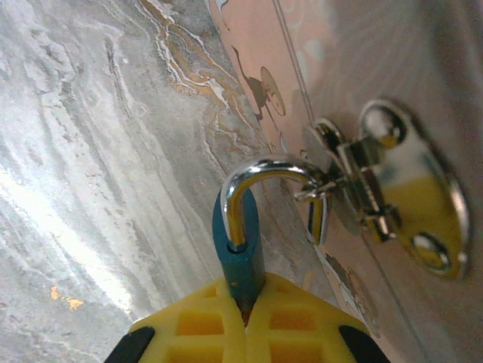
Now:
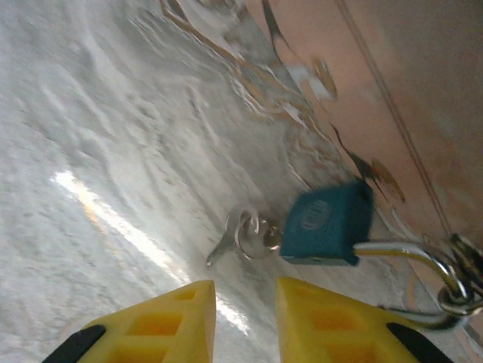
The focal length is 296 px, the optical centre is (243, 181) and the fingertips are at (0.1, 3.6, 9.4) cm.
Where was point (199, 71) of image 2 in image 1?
[123, 23]
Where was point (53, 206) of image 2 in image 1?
out of view
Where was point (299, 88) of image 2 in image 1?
[227, 64]
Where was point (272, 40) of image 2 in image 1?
[209, 7]
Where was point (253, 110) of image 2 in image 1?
[176, 77]
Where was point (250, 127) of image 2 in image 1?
[170, 95]
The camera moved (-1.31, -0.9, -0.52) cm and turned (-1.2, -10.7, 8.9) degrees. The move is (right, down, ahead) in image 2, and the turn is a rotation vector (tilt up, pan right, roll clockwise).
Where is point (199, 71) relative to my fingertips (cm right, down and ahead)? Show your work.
Match in image 1: (123, 23)
Lens distortion: small
Without the rotation = (123, 23) rotated by (1.2, 10.7, -8.9) degrees = (161, 40)
Shift in x = 161 - 199 = -38 px
Pixels from centre = 161 - 243 = -82 px
Depth = (focal length * move right - pixels from centre * move ahead) / shift = (296 * (-1.31) - (-82) * (-0.52)) / (-38) = (-387.76 - 42.64) / (-38) = -430.4 / (-38) = 11.3 cm
Right of the camera = (x - centre x) * depth / focal length = (199 - 243) * 11.3 / 296 = -1.7 cm
Down from the camera = (y - centre y) * depth / focal length = (71 - 181) * 11.3 / 296 = -4.2 cm
From the fingertips = (right, down, depth) - fingertips = (-1.7, -4.2, 11.3) - (0.1, 3.6, 9.4) = (-1.8, -7.8, 1.9) cm
If I closed now, would that point be between the fingertips? no
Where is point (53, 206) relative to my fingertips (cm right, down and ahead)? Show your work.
Match in image 1: out of view, so can't triangulate
Estimated depth ≈ 11.5 cm
Right of the camera = (x - centre x) * depth / focal length = (53 - 243) * 11.5 / 296 = -7.4 cm
Down from the camera = (y - centre y) * depth / focal length = (206 - 181) * 11.5 / 296 = 1.0 cm
From the fingertips = (right, down, depth) - fingertips = (-7.4, 1.0, 11.5) - (0.1, 3.6, 9.4) = (-7.5, -2.6, 2.1) cm
If I closed now, would that point be between the fingertips? no
